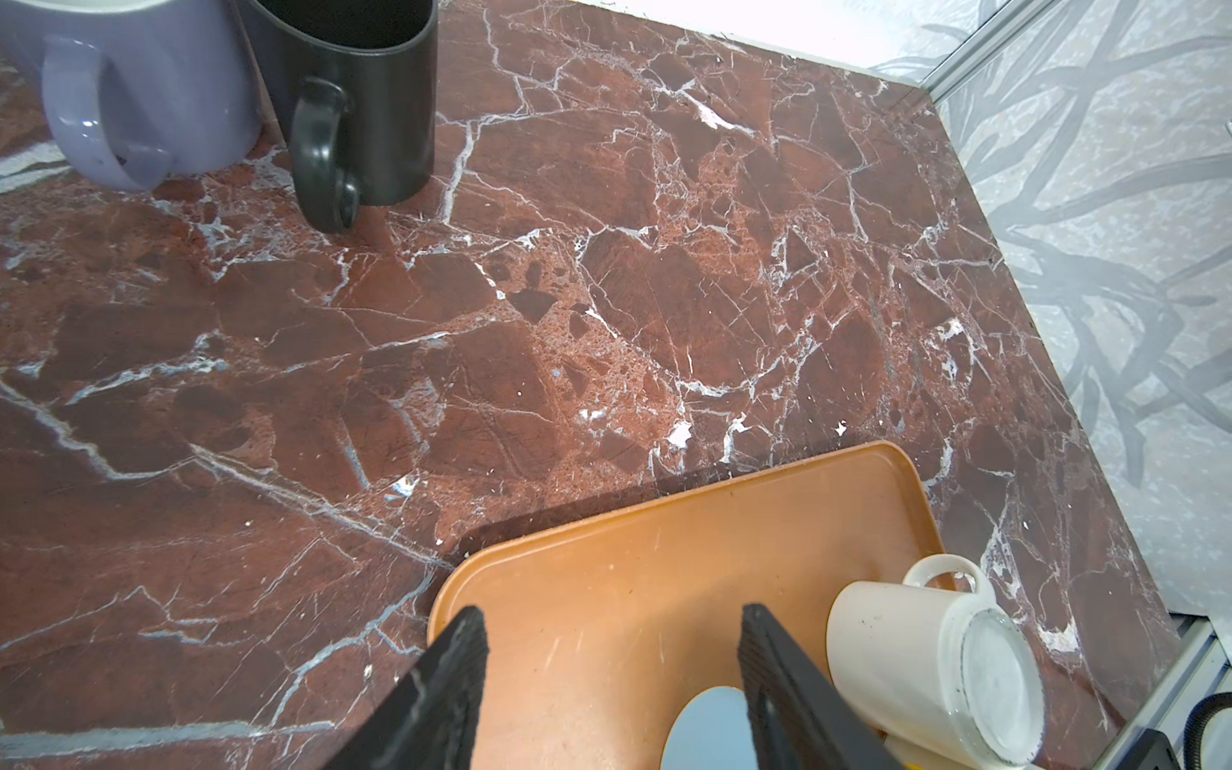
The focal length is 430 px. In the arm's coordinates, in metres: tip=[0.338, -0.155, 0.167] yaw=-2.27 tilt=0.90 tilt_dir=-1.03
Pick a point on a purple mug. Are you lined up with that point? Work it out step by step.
Purple mug: at (143, 68)
Going straight down, the gripper lands at: (499, 591)
Error right in the image ≈ -0.168 m
Error up in the image ≈ 0.188 m
Image right, in the arm's axes = (cos(yaw), sin(yaw)) = (cos(-2.27), sin(-2.27)) = (-0.644, -0.765)
Image up, in the arm's axes = (-sin(yaw), cos(yaw)) = (0.765, -0.644)
Move = error right × image right + error up × image up = -0.168 × (-0.644, -0.765) + 0.188 × (0.765, -0.644) = (0.252, 0.007) m
New position = tip + move = (0.338, -0.155) + (0.252, 0.007) = (0.590, -0.148) m
Length of the move = √(0.252² + 0.007²) = 0.252 m
Lined up (within 0.02 m)? 0.252 ≥ 0.02, so no
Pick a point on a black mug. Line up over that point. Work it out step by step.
Black mug: at (344, 57)
Going straight down, the gripper lands at: (499, 591)
Error right in the image ≈ -0.095 m
Error up in the image ≈ 0.197 m
Image right, in the arm's axes = (cos(yaw), sin(yaw)) = (cos(-2.27), sin(-2.27)) = (-0.644, -0.765)
Image up, in the arm's axes = (-sin(yaw), cos(yaw)) = (0.765, -0.644)
Move = error right × image right + error up × image up = -0.095 × (-0.644, -0.765) + 0.197 × (0.765, -0.644) = (0.212, -0.054) m
New position = tip + move = (0.338, -0.155) + (0.212, -0.054) = (0.550, -0.209) m
Length of the move = √(0.212² + (-0.054)²) = 0.219 m
Lined up already (within 0.02 m)? 0.219 ≥ 0.02, so no
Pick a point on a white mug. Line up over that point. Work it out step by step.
White mug: at (934, 669)
Going straight down, the gripper lands at: (499, 591)
Error right in the image ≈ 0.222 m
Error up in the image ≈ -0.038 m
Image right, in the arm's axes = (cos(yaw), sin(yaw)) = (cos(-2.27), sin(-2.27)) = (-0.644, -0.765)
Image up, in the arm's axes = (-sin(yaw), cos(yaw)) = (0.765, -0.644)
Move = error right × image right + error up × image up = 0.222 × (-0.644, -0.765) + (-0.038) × (0.765, -0.644) = (-0.172, -0.145) m
New position = tip + move = (0.338, -0.155) + (-0.172, -0.145) = (0.166, -0.300) m
Length of the move = √((-0.172)² + (-0.145)²) = 0.225 m
Lined up already (within 0.02 m)? 0.225 ≥ 0.02, so no
